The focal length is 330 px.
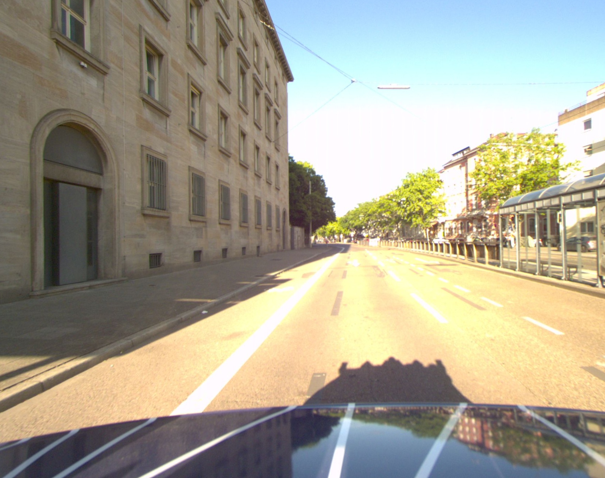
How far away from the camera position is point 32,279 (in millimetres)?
8645

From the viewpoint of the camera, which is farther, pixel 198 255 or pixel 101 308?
pixel 198 255

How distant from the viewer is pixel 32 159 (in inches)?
340

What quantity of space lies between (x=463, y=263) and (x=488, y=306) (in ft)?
32.4

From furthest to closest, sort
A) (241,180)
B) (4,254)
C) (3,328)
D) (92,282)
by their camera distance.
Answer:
(241,180)
(92,282)
(4,254)
(3,328)

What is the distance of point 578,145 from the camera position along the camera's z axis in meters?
32.3

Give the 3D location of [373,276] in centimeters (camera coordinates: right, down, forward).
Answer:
(302, 155, 1334)

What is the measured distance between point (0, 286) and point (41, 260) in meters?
1.13

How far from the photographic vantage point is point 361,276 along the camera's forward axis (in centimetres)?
1391

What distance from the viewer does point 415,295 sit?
8859 millimetres

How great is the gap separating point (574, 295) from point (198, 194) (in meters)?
15.3

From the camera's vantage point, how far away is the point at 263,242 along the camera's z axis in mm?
27674

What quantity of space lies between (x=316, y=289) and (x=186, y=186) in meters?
8.38

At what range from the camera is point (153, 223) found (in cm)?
1324

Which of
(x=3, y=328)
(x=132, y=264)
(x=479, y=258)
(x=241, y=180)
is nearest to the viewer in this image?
(x=3, y=328)

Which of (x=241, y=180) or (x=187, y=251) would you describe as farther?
(x=241, y=180)

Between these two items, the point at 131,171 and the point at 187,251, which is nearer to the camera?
the point at 131,171

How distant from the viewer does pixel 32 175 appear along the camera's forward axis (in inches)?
341

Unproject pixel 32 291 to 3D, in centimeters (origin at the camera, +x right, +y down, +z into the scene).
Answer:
(-605, 120, 864)

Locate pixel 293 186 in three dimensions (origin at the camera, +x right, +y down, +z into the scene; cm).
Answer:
(-86, -742, 4804)

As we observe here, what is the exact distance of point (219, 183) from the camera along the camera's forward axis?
1916cm

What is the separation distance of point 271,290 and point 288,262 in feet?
33.0

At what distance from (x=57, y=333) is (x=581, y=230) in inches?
464
